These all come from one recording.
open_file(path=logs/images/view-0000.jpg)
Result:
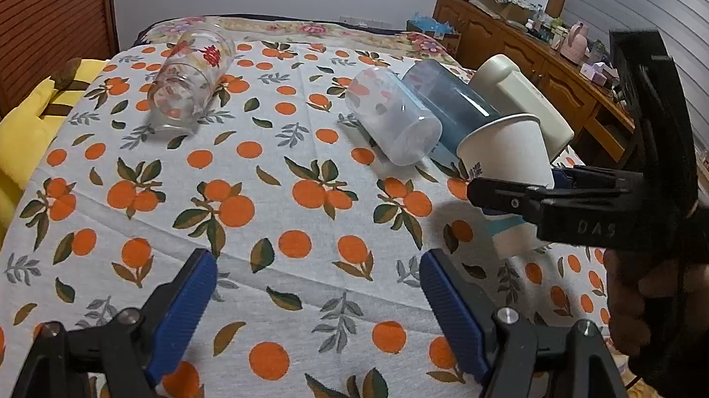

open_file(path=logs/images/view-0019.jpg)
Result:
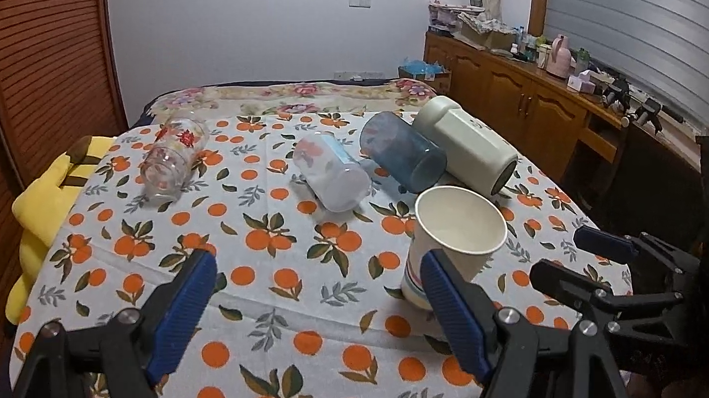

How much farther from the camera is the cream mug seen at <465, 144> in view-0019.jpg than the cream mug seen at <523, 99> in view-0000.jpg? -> 2.2 in
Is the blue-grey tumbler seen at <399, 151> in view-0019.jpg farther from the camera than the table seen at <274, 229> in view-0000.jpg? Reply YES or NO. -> YES
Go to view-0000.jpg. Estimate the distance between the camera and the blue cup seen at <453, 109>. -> 10.2 in
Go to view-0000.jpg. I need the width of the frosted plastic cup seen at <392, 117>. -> 2.0 in
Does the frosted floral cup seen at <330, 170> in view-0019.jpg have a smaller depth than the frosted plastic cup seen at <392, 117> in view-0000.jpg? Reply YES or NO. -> NO
